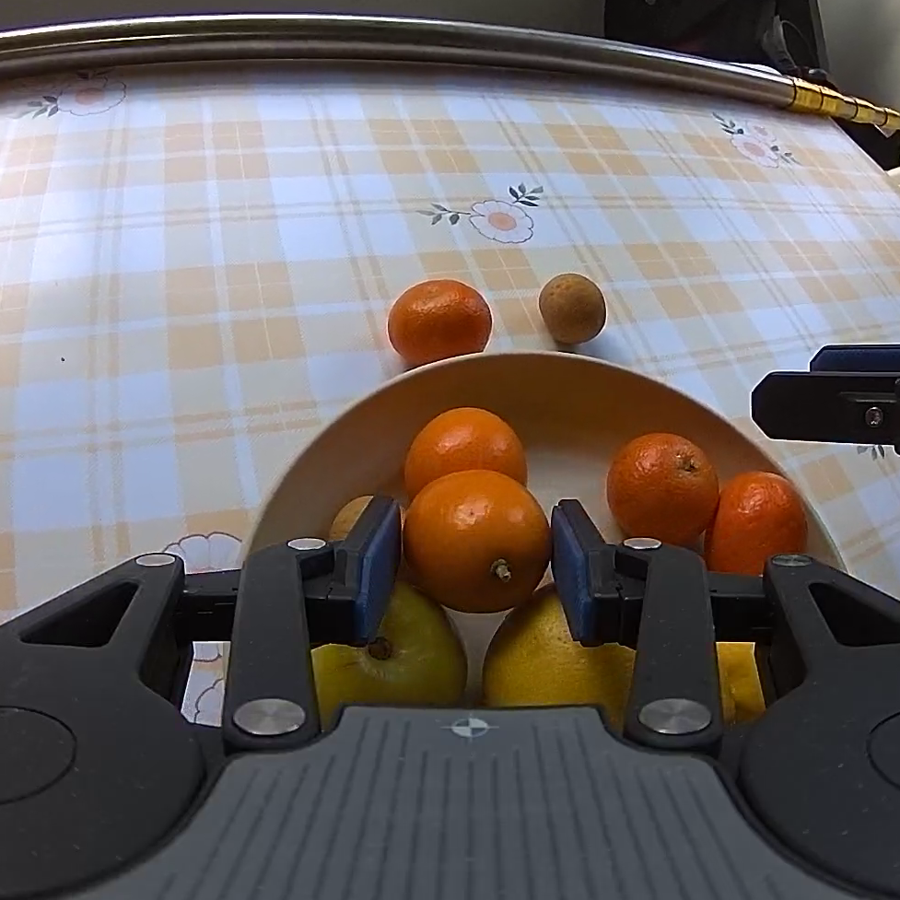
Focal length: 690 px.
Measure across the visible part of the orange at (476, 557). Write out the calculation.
Physical size ≈ 3.1 cm
Edge pixels: (476, 470), (476, 612)
Size in the image = 612 − 470 = 142 px
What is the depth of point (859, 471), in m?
0.27
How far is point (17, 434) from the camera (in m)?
0.19
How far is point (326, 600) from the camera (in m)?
0.10
